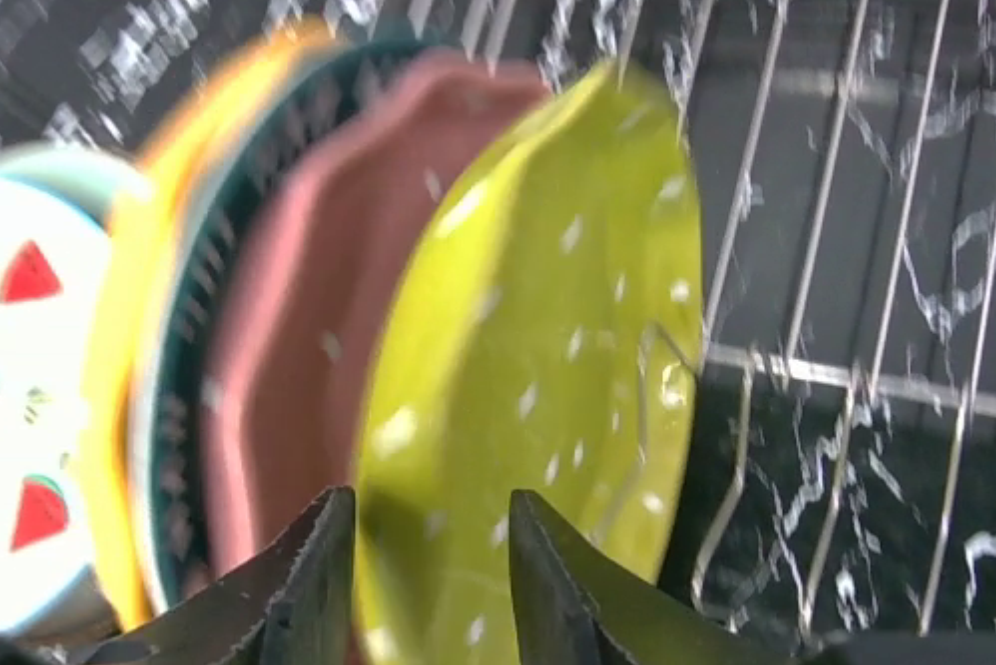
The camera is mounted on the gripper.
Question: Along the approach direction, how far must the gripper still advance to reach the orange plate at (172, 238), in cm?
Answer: 4.2 cm

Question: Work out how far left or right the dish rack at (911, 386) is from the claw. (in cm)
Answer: 18.6 cm to the right

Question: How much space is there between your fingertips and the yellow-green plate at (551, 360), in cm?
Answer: 6.3 cm

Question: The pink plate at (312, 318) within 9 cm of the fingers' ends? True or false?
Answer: true

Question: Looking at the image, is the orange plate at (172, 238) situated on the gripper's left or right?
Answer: left

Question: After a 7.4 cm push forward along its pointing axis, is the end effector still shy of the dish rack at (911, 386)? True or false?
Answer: true

